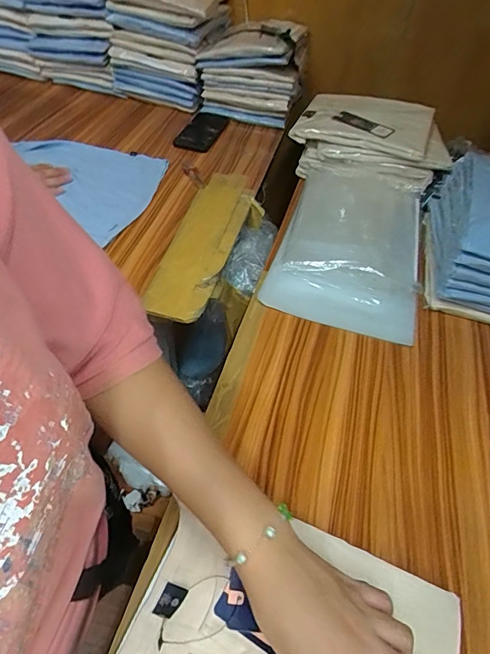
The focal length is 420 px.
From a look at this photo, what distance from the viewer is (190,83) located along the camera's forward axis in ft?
3.33

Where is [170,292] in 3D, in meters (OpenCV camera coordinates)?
(-0.113, -0.052, 0.635)

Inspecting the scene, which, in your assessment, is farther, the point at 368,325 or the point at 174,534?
the point at 368,325

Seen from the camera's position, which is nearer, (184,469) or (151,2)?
(184,469)

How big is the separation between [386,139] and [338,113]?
0.13m

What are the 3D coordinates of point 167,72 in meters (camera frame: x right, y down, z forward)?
(-0.186, -0.608, 1.003)

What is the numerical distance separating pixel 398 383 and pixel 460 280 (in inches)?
7.05

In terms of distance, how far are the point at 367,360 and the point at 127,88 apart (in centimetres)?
94.9

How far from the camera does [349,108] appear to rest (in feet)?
2.89

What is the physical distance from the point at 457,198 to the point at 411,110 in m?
0.30

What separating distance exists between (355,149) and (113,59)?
656mm

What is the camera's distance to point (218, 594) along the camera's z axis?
0.35m

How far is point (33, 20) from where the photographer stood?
1.02 metres

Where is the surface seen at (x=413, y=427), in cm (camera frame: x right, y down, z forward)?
(20.7, 12.3, 51.4)

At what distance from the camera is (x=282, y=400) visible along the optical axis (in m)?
0.53

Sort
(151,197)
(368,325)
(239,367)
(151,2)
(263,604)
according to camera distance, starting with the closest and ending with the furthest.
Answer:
(263,604) → (239,367) → (368,325) → (151,197) → (151,2)

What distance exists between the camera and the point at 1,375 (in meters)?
0.18

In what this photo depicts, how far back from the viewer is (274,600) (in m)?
0.28

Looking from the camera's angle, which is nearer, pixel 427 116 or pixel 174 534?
pixel 174 534

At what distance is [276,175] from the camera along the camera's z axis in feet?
3.17

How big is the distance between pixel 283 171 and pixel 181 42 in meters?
0.39

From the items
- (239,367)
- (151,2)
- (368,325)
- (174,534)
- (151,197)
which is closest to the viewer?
(174,534)

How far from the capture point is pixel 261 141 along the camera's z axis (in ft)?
3.39
